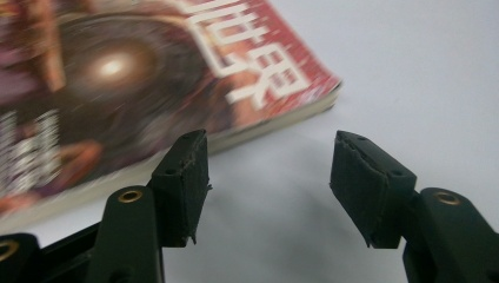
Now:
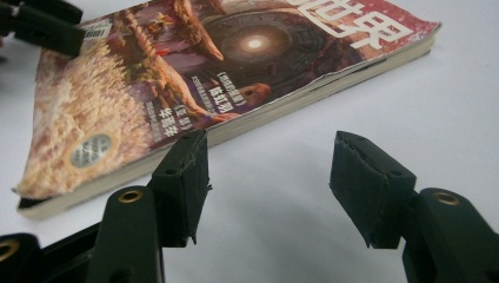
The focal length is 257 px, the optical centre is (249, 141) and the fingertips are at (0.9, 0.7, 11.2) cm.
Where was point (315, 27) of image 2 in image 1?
[197, 52]
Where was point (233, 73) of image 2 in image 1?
[64, 116]
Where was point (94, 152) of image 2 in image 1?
out of view
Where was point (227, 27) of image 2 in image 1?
[85, 37]
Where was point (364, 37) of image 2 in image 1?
[250, 82]
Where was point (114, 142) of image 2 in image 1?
out of view
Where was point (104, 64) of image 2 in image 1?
out of view
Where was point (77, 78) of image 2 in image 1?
out of view
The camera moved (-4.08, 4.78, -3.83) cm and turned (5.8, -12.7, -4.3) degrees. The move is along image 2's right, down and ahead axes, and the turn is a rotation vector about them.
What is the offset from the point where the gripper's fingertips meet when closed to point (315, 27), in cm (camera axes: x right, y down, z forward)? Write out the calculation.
Match in image 1: (197, 52)
Lens distortion: small
Corrected for the turn = (197, 52) rotated by (-5.8, 12.7, 4.3) degrees = (261, 80)
Parallax in x = 261 - 315 = -54 px
Pixels from centre = 261 - 249 = 12 px
Depth = (focal length · move right - pixels from centre · move ahead) / parallax = (257 · (-4.08) - 12 · (-3.83)) / (-54) = (-1048.56 - (-45.96)) / (-54) = -1002.6 / (-54) = 18.6 cm
Right of the camera = (x - centre x) · depth / focal length = (315 - 249) · 18.6 / 257 = 4.8 cm
Down from the camera = (y - centre y) · depth / focal length = (27 - 141) · 18.6 / 257 = -8.3 cm
Offset = (right, down, depth) - fingertips = (4.8, -8.3, 18.6) - (0.9, 0.7, 11.2) = (3.9, -9.0, 7.4) cm
Is that point where the fingertips would close? no
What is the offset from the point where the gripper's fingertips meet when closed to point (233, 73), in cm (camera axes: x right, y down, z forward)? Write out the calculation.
Match in image 1: (64, 116)
Lens distortion: small
Corrected for the turn = (64, 116) rotated by (-5.8, 12.7, 4.3) degrees = (142, 133)
Parallax in x = 142 - 233 = -91 px
Pixels from centre = 142 - 249 = -107 px
Depth = (focal length · move right - pixels from centre · move ahead) / parallax = (257 · (-4.08) - (-107) · (-3.83)) / (-91) = (-1048.56 - 409.81) / (-91) = -1458.37 / (-91) = 16.0 cm
Right of the camera = (x - centre x) · depth / focal length = (233 - 249) · 16.0 / 257 = -1.0 cm
Down from the camera = (y - centre y) · depth / focal length = (73 - 141) · 16.0 / 257 = -4.2 cm
Offset = (right, down, depth) - fingertips = (-1.0, -4.2, 16.0) - (0.9, 0.7, 11.2) = (-1.9, -4.9, 4.8) cm
Is that point where the fingertips would close? no
